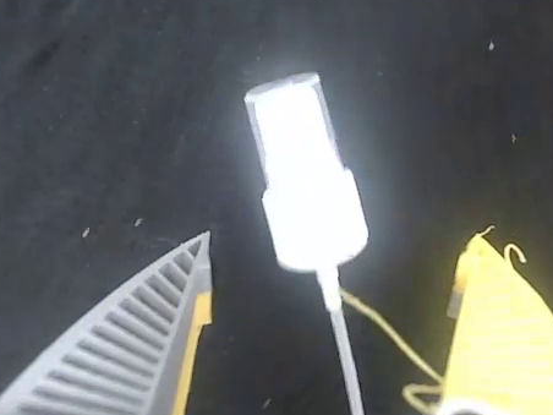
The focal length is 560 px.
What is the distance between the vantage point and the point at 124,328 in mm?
101

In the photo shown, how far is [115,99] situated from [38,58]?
19 millimetres

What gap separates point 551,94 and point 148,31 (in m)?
0.110

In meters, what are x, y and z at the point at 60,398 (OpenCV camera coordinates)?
(-0.032, 0.029, 0.086)

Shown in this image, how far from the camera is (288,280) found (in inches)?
6.29

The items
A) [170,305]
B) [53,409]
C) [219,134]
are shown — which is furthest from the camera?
[219,134]

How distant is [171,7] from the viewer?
0.128m

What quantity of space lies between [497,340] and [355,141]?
6.6 cm

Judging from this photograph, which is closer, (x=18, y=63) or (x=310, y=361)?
(x=18, y=63)

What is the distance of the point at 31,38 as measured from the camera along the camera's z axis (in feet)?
0.412

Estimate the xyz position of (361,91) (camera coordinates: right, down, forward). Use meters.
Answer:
(0.022, -0.030, 0.144)

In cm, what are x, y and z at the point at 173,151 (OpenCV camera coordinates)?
(-2.6, -1.4, 14.0)

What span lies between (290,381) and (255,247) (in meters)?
0.046

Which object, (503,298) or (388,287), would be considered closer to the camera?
(503,298)

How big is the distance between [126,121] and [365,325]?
0.091 m

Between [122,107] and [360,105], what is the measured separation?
0.198 ft

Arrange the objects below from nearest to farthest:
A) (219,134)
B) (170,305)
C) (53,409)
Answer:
(53,409) < (170,305) < (219,134)

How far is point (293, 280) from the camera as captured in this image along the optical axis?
0.160m

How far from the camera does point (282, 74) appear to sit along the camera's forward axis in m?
0.139

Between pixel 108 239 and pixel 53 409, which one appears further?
pixel 108 239

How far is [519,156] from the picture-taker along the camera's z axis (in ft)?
0.520

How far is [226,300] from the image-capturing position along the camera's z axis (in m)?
0.159

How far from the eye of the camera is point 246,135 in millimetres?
142
